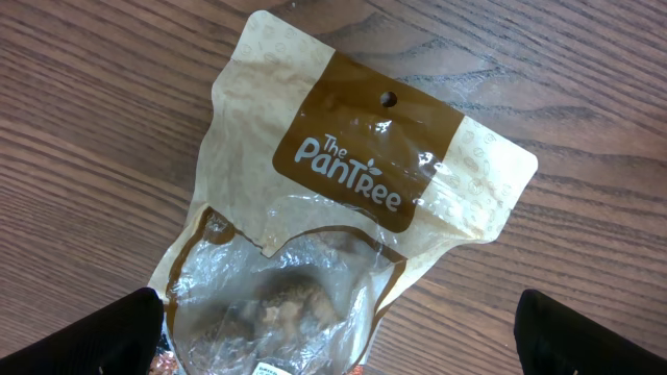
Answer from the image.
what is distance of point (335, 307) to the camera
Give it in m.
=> approx. 0.182 m
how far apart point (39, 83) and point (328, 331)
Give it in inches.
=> approx. 7.9 in
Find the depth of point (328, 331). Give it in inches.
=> approx. 7.1 in
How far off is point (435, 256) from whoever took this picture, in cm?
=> approx. 18.2 cm
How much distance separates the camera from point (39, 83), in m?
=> approx. 0.176 m
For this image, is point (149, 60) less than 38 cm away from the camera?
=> yes
